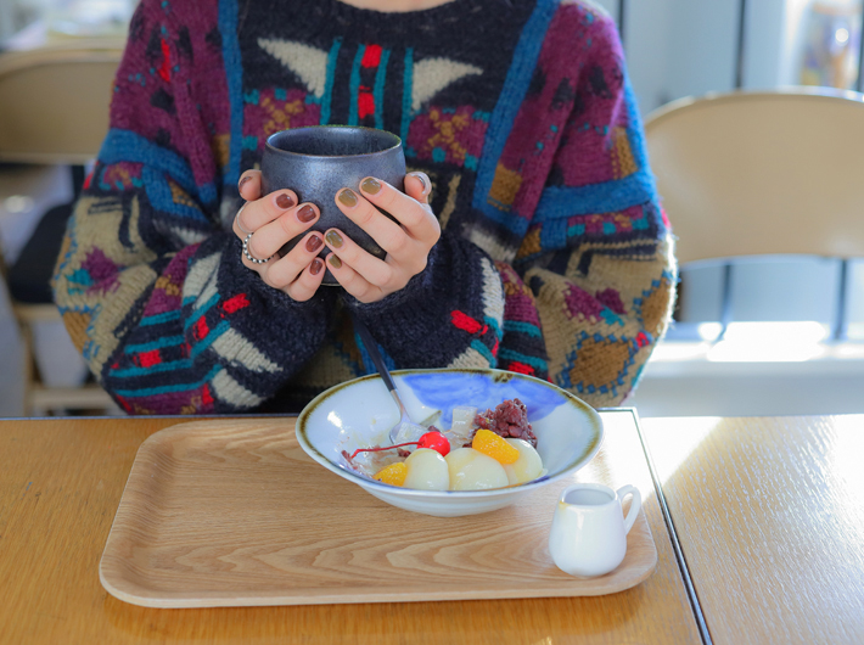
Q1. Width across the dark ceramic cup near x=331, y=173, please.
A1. 10.2 cm

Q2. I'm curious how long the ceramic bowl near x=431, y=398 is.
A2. 20.7 cm

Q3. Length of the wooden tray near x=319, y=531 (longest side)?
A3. 33.1 cm

